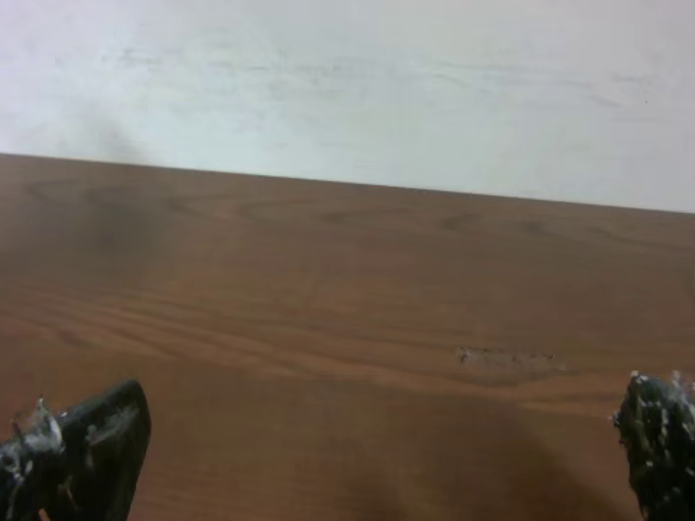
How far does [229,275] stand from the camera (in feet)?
1.460

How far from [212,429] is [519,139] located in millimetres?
467

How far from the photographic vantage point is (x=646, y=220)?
0.538 m

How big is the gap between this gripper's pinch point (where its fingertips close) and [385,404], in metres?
0.229

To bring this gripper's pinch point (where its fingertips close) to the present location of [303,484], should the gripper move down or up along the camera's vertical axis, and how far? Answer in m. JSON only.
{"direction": "down", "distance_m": 0.092}

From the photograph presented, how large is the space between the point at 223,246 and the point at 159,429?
0.224 metres

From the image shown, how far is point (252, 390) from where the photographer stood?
12.84 inches

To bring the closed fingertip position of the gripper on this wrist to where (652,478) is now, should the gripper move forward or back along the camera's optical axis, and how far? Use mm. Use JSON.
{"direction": "back", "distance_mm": 17}

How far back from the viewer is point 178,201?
0.581 meters

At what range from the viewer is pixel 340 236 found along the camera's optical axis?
50.7 cm

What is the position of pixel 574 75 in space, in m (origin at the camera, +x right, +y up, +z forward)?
(0.255, 0.208, 0.510)

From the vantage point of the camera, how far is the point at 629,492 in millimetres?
256

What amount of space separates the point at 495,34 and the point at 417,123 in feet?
0.430

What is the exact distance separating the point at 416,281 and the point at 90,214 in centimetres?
38.4

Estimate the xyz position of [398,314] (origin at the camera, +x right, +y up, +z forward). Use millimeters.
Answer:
(44, -46, 394)

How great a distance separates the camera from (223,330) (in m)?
0.378

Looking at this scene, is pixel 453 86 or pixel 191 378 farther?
pixel 453 86

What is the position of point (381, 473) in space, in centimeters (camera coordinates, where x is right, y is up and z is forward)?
(2.0, -12.3, 27.1)

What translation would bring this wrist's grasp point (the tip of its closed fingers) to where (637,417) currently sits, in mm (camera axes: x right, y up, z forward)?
(48, 6, -12)

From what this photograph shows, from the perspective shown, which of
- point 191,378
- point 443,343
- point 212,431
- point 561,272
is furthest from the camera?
point 561,272

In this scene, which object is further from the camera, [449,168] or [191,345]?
[449,168]

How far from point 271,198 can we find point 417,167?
19.0 cm

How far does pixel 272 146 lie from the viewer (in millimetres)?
630

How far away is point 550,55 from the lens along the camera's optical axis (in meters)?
0.505

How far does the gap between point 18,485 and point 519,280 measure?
16.70 inches

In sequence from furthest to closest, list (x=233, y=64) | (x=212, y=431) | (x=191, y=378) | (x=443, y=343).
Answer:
(x=233, y=64) → (x=443, y=343) → (x=191, y=378) → (x=212, y=431)

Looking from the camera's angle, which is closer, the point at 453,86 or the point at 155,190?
the point at 453,86
